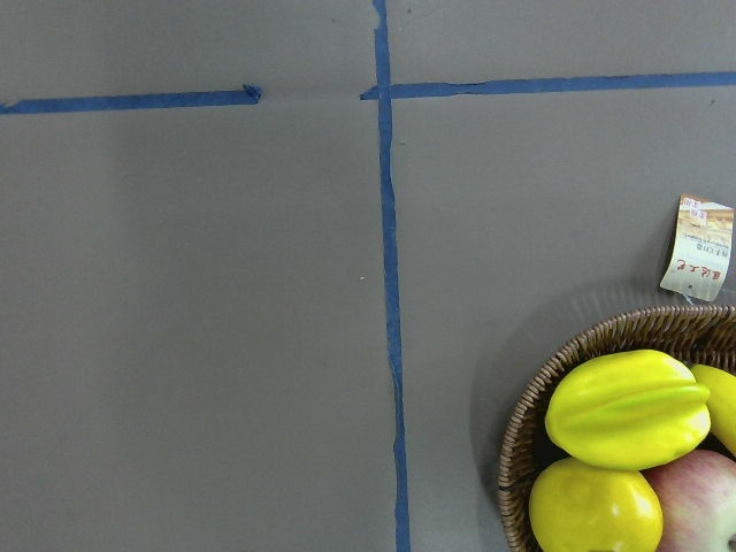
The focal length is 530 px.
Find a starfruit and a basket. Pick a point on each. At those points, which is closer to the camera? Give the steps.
Starfruit: at (627, 411), depth ~ 32.1 cm
Basket: at (696, 334), depth ~ 36.7 cm
Compare the depths: 32.1 < 36.7
Answer: starfruit
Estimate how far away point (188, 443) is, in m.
0.382
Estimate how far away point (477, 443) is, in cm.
38.8
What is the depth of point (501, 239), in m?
0.388
